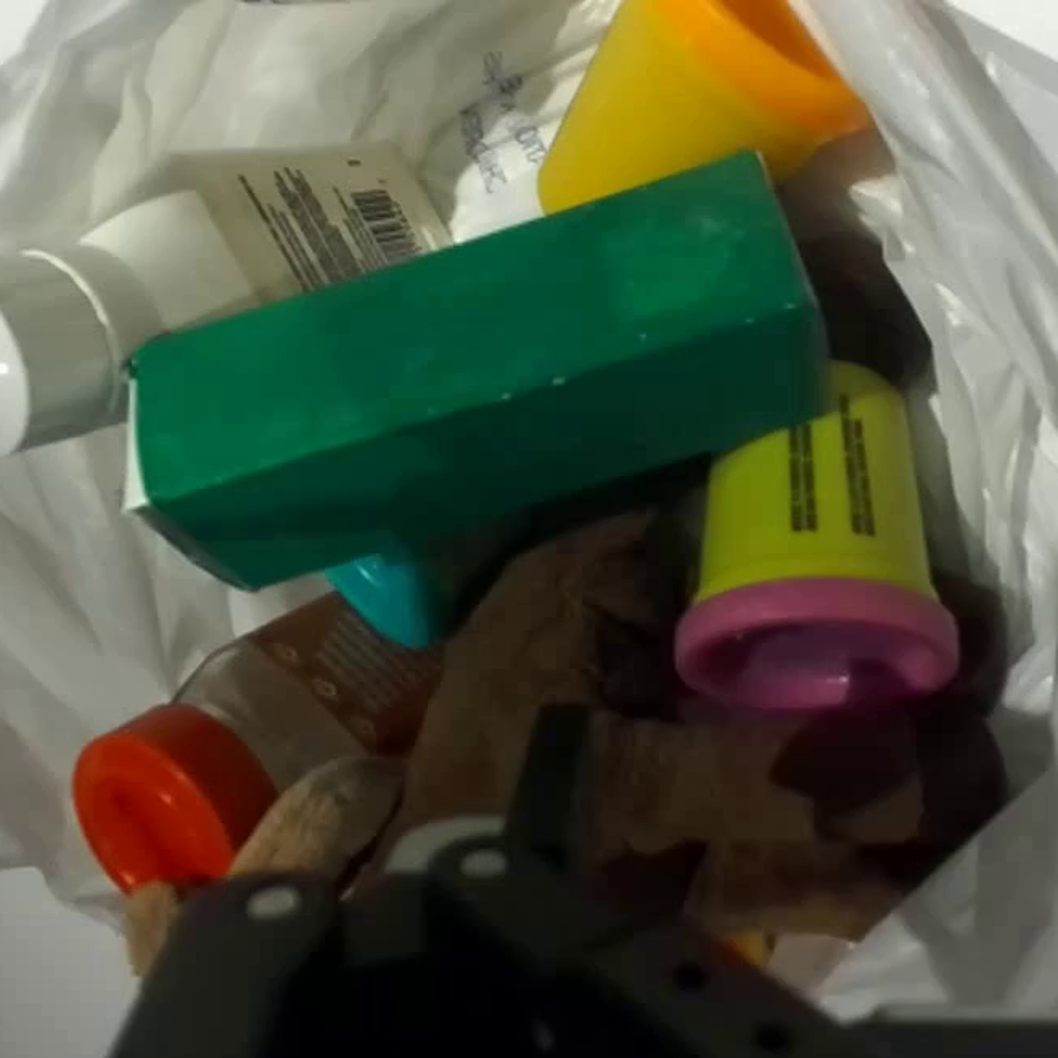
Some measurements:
Q1. How long is the green block? A rough figure will do. Spell it out.
A1. eleven centimetres

Q2. Which has the larger depth value, the green block or the red-capped bottle located at <171, 788>?
A2. the red-capped bottle

Q3. What's the actual width across the green block? A rough figure will do. Spell it out.
A3. five centimetres

Q4. How far off is the pink lid from whoever took this picture? A rough figure will do. Spell it out.
A4. twenty-one centimetres

